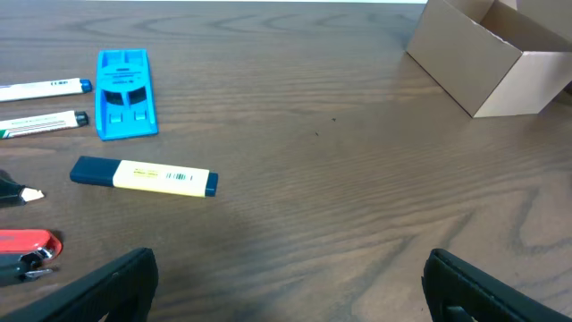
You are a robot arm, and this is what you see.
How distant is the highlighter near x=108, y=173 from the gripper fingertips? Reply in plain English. Distance from the claw tips to the highlighter near x=108, y=173 is estimated at 204 millimeters.
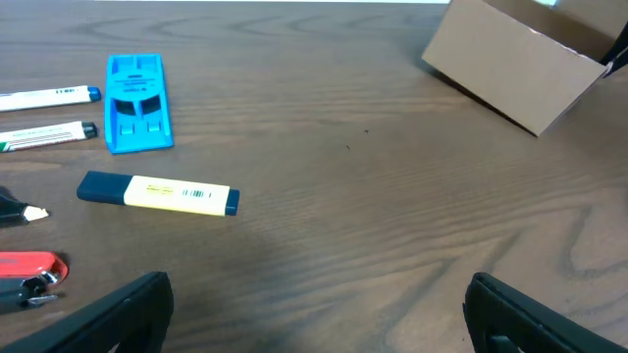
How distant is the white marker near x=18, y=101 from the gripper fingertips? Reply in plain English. Distance from the claw tips to the white marker near x=18, y=101 is estimated at 351 millimeters.
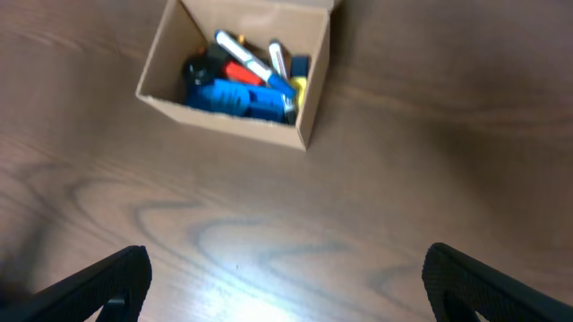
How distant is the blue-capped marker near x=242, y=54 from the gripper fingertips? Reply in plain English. Distance from the claw tips to the blue-capped marker near x=242, y=54 is estimated at 333 millimeters.
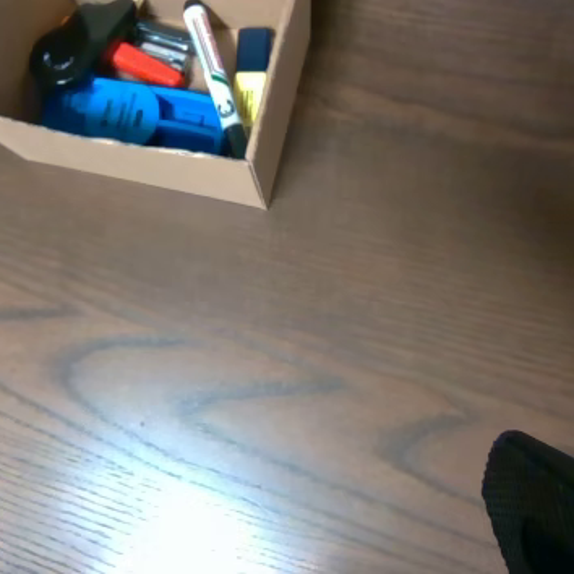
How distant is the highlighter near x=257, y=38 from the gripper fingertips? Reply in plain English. Distance from the claw tips to the highlighter near x=257, y=38 is estimated at 347 millimeters.
